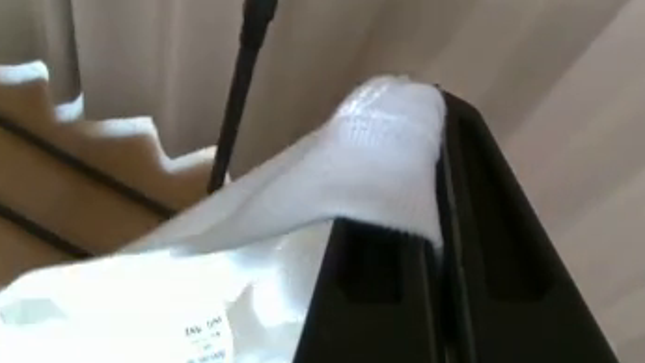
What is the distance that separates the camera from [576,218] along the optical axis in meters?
1.014

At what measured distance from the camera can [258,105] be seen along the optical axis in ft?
3.735

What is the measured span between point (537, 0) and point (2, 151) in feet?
3.747

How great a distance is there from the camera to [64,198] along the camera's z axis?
4.373 ft

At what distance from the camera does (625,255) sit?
1030 millimetres

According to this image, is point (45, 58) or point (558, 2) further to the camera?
point (45, 58)

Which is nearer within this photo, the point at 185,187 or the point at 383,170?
the point at 383,170

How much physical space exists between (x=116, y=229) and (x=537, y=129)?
896mm

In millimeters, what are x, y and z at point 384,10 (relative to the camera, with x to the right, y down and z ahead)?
(97, -262, 907)

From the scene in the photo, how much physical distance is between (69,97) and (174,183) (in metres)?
0.298

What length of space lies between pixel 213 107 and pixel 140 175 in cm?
25.9

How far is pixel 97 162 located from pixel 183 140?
0.201 metres

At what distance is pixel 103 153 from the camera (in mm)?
1408

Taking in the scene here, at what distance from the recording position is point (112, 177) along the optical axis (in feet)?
4.517

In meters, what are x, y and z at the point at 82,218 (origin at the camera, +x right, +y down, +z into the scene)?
(-0.497, 0.076, 1.324)

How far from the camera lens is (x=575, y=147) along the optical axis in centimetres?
89.4

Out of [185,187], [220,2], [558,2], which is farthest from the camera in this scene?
[185,187]

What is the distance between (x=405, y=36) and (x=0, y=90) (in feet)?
3.274

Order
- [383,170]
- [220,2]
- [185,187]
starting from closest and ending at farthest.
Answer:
[383,170]
[220,2]
[185,187]

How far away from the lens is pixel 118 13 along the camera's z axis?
1.112 meters

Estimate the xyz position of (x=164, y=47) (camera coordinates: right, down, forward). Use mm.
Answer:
(-283, -245, 1113)

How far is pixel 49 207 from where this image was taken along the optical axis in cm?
131.6

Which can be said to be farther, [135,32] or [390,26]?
[135,32]
